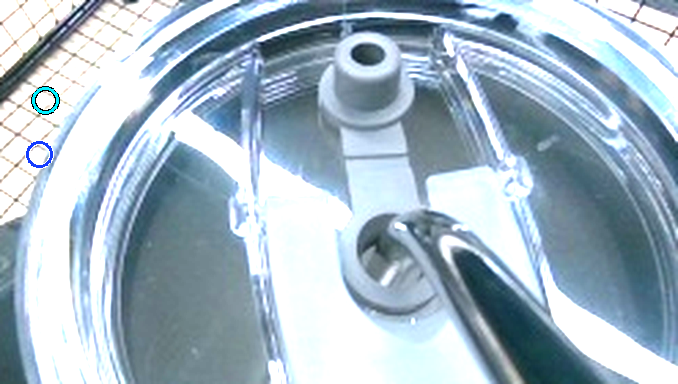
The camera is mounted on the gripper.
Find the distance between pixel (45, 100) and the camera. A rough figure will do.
About 29cm.
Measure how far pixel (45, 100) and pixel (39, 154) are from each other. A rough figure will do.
About 3cm.
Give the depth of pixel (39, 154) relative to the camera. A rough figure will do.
About 28cm.
